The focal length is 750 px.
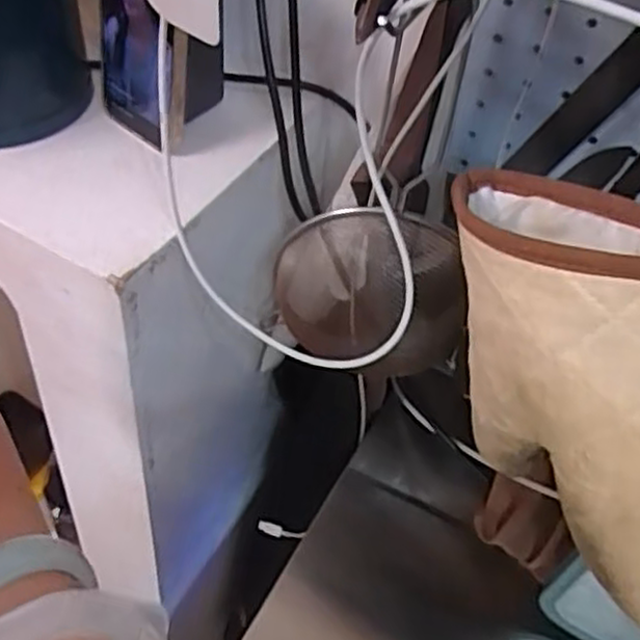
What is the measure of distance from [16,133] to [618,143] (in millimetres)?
404

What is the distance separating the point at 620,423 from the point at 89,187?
33.8 centimetres

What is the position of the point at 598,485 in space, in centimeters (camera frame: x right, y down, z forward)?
(12.2, 7.2, 36.4)

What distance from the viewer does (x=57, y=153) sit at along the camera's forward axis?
0.507 meters

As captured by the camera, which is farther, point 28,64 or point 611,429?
point 28,64

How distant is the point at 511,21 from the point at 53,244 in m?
0.317

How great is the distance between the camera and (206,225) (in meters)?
0.481

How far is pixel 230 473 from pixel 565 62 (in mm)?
498

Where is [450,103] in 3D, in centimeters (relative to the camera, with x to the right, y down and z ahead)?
(7.2, -12.0, 41.6)

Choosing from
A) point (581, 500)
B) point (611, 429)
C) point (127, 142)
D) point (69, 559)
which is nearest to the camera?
point (69, 559)

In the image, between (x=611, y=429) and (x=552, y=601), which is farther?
(x=552, y=601)

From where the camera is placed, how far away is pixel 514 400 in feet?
1.301

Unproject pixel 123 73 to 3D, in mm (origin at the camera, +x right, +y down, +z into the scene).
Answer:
(-138, -173, 501)

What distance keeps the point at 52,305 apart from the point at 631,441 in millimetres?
347

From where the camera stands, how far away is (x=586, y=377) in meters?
0.338

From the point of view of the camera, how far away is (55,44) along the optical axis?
50.4 centimetres

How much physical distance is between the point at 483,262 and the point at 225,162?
218mm

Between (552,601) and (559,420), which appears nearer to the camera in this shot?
(559,420)

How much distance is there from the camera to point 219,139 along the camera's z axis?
52.7cm

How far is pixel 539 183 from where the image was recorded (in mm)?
380

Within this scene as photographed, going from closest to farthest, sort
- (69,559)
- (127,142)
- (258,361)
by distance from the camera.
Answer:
1. (69,559)
2. (127,142)
3. (258,361)

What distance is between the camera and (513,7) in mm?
459

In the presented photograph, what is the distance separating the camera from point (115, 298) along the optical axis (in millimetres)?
432
